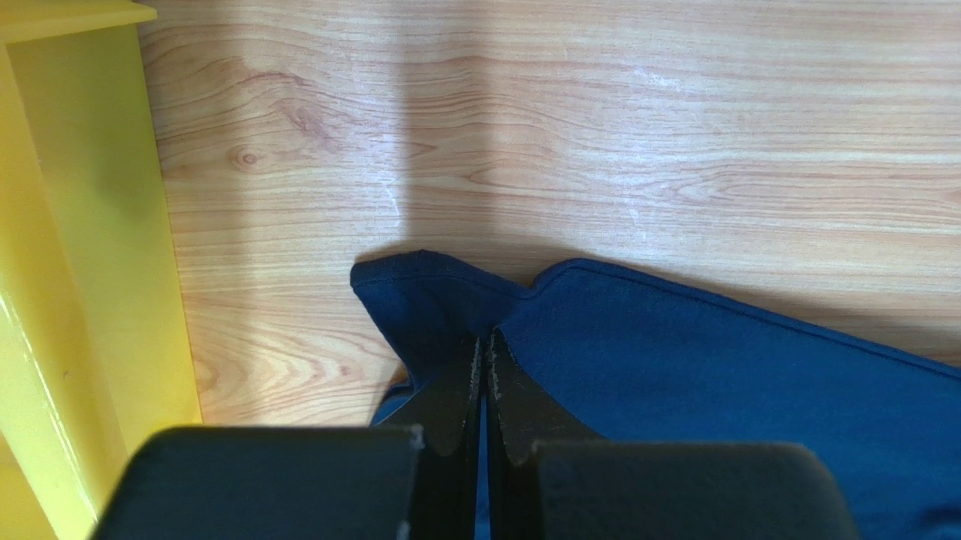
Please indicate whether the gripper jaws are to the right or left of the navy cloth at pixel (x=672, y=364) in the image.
left
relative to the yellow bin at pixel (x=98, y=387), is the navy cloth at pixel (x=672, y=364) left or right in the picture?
right
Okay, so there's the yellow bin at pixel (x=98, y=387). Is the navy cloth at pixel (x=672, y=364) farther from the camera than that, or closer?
farther
